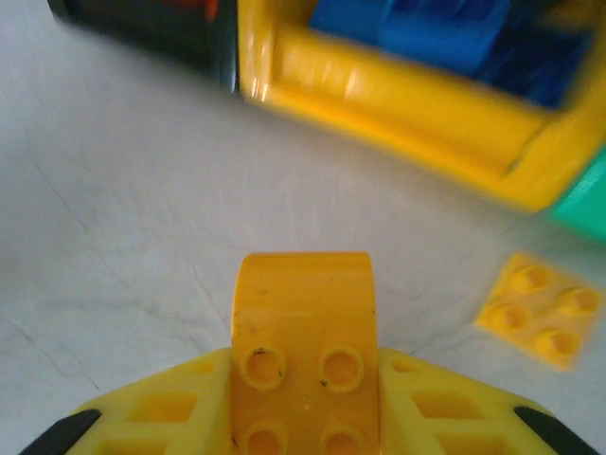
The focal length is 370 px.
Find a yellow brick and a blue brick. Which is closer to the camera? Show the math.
Yellow brick: at (540, 308), depth: about 13.3 cm
Blue brick: at (445, 33), depth: about 10.6 cm
Depths: 10.6 < 13.3
Closer: blue brick
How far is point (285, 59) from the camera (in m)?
0.135
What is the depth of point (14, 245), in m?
0.214
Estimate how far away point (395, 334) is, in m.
0.153
